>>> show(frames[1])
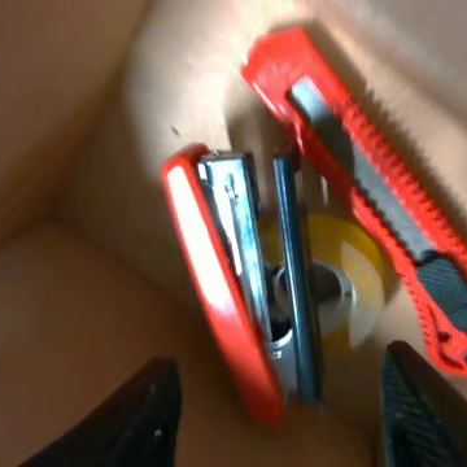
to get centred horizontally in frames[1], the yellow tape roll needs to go left.
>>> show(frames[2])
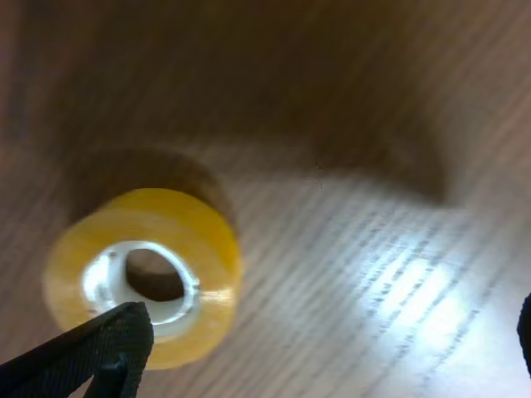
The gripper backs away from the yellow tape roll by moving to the right.
